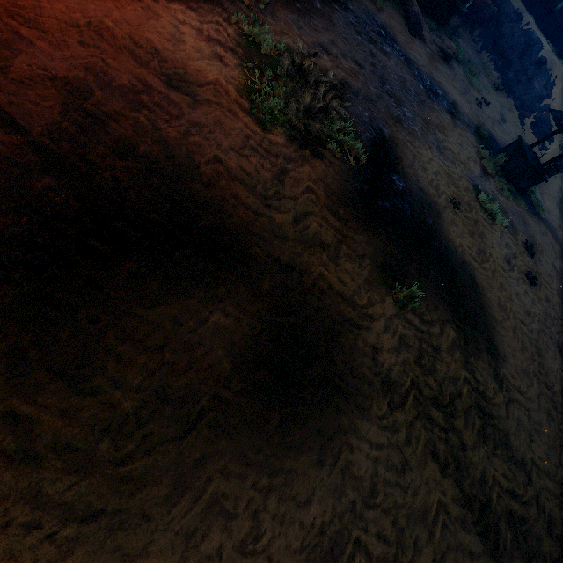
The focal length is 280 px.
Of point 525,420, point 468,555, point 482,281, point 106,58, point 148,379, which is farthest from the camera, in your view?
point 482,281

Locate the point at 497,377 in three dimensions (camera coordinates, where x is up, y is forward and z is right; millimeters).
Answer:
(-1784, 5215, 4001)

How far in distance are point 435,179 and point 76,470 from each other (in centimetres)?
801

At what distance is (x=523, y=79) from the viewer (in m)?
16.2

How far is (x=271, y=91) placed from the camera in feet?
14.7

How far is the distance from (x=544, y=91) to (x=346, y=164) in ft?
64.9

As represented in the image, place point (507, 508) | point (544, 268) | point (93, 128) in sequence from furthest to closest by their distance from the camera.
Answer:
point (544, 268)
point (507, 508)
point (93, 128)

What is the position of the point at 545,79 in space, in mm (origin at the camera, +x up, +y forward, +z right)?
(11565, 16125, 15142)

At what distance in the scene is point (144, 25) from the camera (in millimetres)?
3672

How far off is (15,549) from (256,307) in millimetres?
2319

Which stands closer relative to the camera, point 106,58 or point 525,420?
point 106,58

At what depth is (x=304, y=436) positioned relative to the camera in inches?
111

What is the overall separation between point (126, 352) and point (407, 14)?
14.7 meters

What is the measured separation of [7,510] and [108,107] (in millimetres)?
3495

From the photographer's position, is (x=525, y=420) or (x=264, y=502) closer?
(x=264, y=502)

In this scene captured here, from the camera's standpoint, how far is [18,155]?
241 centimetres

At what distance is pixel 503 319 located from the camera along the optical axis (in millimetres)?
6195

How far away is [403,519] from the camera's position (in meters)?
3.09

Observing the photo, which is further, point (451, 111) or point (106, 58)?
point (451, 111)

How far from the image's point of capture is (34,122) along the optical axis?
2561 mm

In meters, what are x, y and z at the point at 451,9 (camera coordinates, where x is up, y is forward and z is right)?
(13.00, 13.45, 8.13)

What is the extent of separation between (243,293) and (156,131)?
6.88 feet

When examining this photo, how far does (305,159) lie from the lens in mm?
4430
